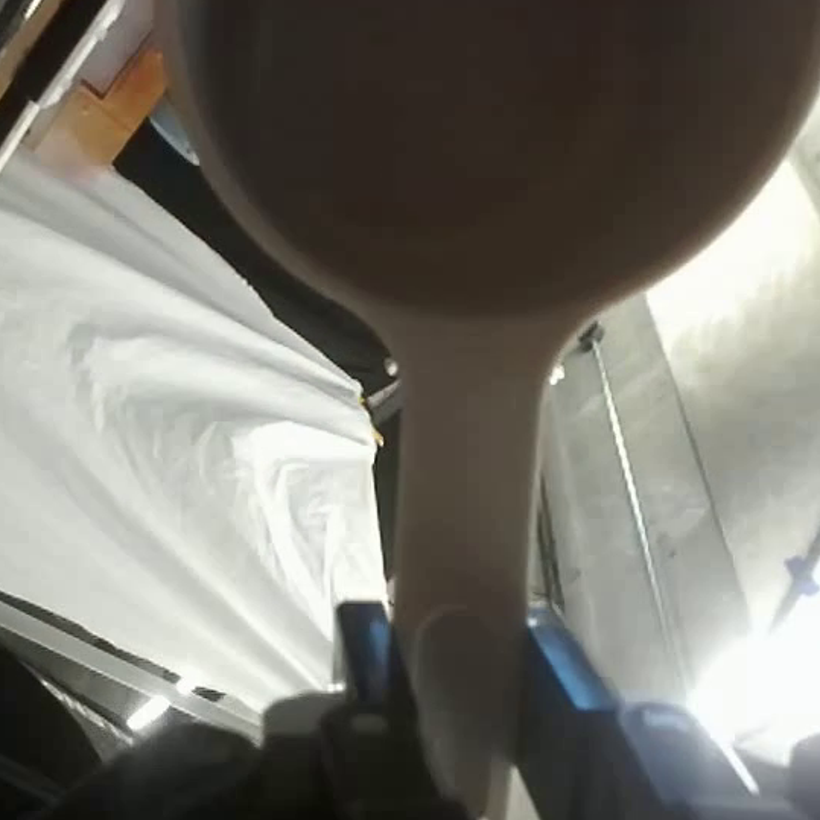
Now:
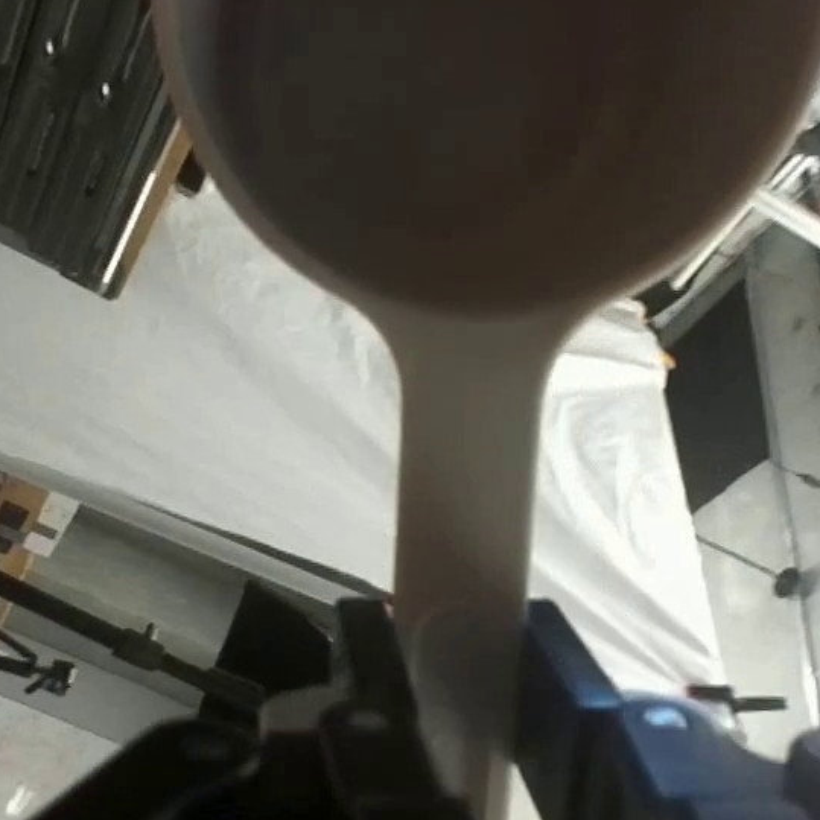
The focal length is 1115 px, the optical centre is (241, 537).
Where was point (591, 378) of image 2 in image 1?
[308, 446]
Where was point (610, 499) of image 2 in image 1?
[318, 563]
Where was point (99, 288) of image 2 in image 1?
out of view
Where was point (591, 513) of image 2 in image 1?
[299, 574]
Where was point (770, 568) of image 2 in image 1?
hidden
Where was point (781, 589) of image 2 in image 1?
hidden
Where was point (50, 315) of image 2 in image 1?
out of view
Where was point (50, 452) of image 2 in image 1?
out of view
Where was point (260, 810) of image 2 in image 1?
on the gripper
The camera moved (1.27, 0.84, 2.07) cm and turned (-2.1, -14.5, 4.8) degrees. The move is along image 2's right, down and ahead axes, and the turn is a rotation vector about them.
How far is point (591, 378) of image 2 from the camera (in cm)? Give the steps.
Match in image 1: (308, 446)
Lens distortion: small
Without the rotation = (308, 446) rotated by (2.1, 14.5, -4.8) degrees = (592, 381)
Shift in y = 381 - 378 = 3 px, too small to triangulate
Estimated depth ≈ 243.6 cm
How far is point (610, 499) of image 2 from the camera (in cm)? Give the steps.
Match in image 1: (318, 563)
Lens distortion: small
Without the rotation = (318, 563) rotated by (2.1, 14.5, -4.8) degrees = (613, 503)
Shift in y = 503 - 499 = 4 px, too small to triangulate
Estimated depth ≈ 226.8 cm
